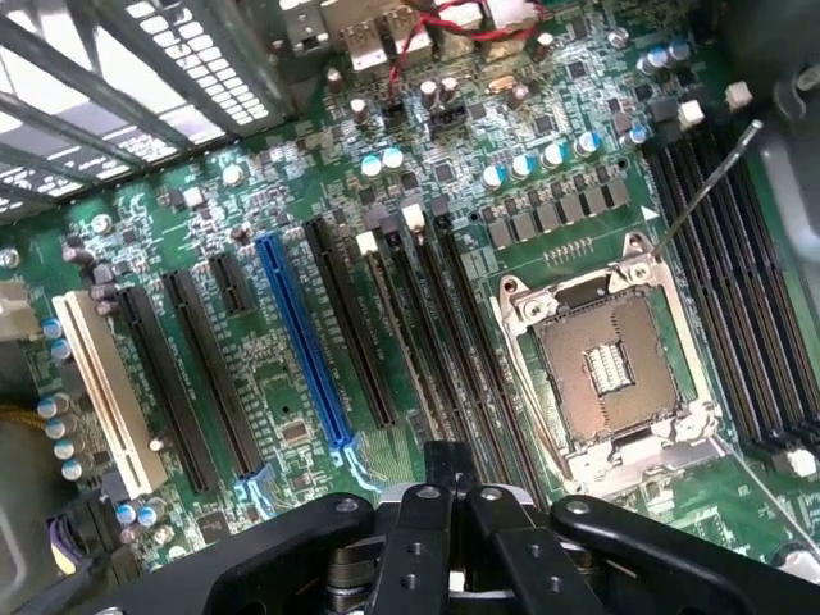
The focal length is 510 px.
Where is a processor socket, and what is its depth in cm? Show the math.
Pixel: (615, 372)
Edge pixels: (577, 277), (647, 478)
Size in the image = sqrt((647 - 577)**2 + (478 - 277)**2) = 213 px
True size ~ 8.9 cm
Depth = focal length * true size / size in the image = 510 * 8.9 / 213 = 21.3 cm
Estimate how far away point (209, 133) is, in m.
0.197
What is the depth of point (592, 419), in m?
0.214
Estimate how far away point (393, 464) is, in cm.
21.6
